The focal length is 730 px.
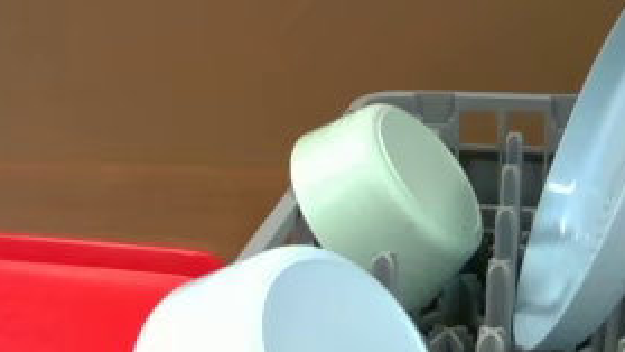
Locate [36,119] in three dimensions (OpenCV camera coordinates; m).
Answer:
(-0.260, -0.053, 0.719)

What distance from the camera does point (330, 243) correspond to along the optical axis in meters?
0.365

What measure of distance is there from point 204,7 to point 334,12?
0.368ft

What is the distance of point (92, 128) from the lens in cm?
70.5

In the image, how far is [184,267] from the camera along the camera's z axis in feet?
1.647

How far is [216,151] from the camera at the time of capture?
26.74 inches

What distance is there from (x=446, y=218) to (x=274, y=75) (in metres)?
0.298

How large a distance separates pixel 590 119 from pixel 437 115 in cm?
12.9

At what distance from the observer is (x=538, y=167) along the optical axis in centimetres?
50.9

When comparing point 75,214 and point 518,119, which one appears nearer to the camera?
point 518,119

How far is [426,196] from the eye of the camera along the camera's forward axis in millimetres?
371

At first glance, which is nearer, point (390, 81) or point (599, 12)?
point (599, 12)

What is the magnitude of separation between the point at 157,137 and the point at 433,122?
11.19 inches

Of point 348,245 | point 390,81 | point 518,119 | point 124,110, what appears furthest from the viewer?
point 124,110

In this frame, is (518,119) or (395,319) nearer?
(395,319)

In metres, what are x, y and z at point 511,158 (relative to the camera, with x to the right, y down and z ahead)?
(0.137, -0.012, 0.488)

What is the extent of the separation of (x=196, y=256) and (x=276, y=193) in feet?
0.434

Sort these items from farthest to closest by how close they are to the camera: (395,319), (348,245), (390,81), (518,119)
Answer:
(390,81) → (518,119) → (348,245) → (395,319)

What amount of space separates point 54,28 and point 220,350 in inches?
20.36

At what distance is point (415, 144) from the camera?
39.9 cm

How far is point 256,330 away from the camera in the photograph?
230 millimetres

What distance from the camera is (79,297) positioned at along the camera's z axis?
490 mm

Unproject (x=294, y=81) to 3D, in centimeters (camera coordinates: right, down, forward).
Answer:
(-1.4, -8.1, 62.9)
